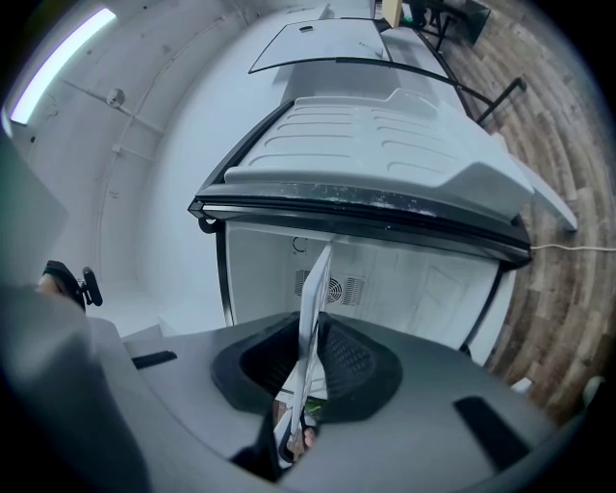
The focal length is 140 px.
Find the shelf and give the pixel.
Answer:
(311, 317)

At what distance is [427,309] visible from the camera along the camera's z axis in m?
0.263

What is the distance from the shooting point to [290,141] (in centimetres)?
18.9

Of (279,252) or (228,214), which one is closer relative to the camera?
(228,214)

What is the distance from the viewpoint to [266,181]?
13.2 cm

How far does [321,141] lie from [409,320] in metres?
0.476

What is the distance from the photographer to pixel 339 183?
0.392ft

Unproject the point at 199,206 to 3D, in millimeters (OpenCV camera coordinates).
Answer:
(-124, -44, 141)

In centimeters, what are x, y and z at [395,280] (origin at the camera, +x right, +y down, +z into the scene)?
(22.9, 9.4, 34.3)

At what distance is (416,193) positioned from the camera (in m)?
0.104

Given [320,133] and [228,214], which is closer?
[228,214]

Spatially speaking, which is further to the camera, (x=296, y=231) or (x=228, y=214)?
(x=296, y=231)

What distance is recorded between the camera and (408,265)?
1.072 feet

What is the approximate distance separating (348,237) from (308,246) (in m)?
0.229

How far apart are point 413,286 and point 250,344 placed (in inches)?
16.14

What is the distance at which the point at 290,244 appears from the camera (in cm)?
39.2

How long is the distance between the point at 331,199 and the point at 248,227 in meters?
0.125

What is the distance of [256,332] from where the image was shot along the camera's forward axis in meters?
0.072
